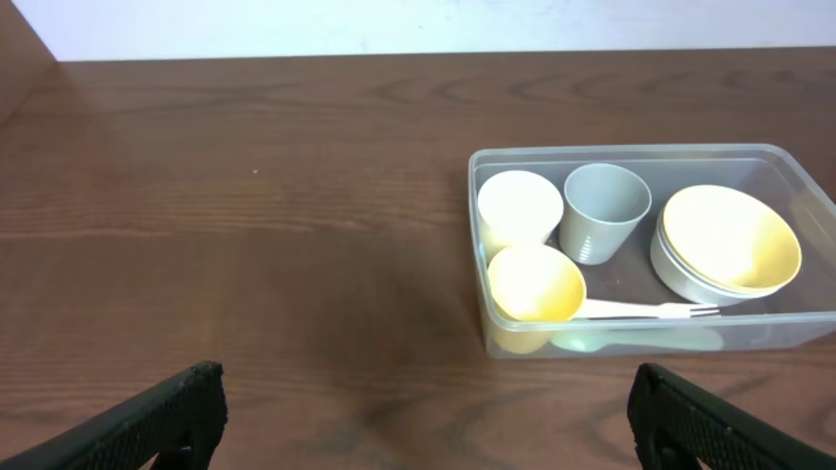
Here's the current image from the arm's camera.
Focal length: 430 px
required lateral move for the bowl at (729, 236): Right
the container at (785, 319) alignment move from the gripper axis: 11 in to the right and 5 in down
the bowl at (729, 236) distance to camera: 16 in
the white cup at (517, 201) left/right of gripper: Right
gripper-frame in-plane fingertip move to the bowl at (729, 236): 12 in to the right and 4 in down
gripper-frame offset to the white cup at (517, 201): 3 in to the right, 3 in down and 11 in forward
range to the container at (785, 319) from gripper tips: 14 in
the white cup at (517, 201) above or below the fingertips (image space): Above
